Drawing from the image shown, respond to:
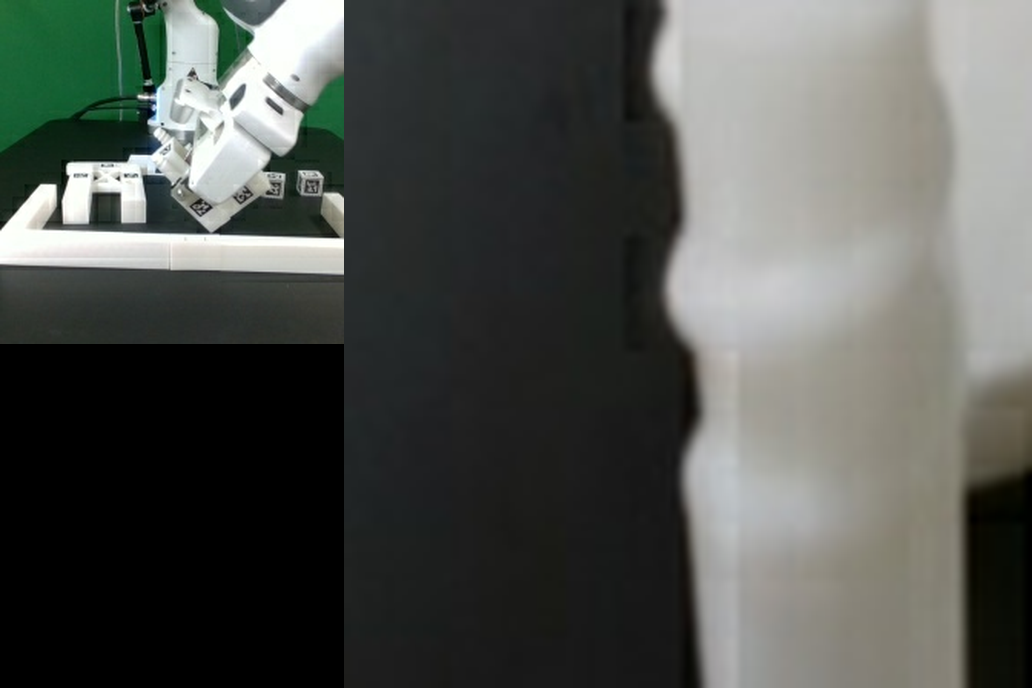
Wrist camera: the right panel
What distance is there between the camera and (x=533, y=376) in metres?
0.147

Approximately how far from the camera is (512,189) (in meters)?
0.152

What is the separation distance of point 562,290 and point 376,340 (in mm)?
23

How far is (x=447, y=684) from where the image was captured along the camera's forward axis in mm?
139

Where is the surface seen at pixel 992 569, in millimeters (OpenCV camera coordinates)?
(40, 17, 146)

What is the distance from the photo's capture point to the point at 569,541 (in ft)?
0.471

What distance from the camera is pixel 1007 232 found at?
0.122 m

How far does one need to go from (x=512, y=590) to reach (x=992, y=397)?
0.060 meters

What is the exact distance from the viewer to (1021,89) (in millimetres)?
126

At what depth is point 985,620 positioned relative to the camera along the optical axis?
0.145m

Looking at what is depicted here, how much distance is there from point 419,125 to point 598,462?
3.5 cm

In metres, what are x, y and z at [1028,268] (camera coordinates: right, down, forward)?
(0.037, -0.005, 0.122)

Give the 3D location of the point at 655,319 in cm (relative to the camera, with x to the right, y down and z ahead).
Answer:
(-0.4, -0.2, 15.0)

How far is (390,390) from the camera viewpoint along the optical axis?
14.6 cm

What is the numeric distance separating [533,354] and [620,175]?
18 millimetres

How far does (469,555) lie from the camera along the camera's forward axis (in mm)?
143

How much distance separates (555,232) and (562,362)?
0.40 inches
